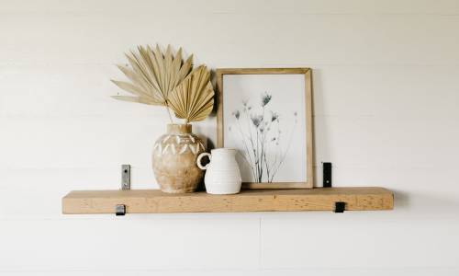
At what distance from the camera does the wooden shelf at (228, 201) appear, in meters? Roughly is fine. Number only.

1.80

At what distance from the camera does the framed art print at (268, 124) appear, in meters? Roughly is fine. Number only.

1.97

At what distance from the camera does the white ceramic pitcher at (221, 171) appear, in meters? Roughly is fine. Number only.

1.82

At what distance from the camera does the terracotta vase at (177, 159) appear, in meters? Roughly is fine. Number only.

1.83

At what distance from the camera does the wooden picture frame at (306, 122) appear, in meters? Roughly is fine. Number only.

1.97

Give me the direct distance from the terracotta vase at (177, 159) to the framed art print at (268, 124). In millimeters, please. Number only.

383

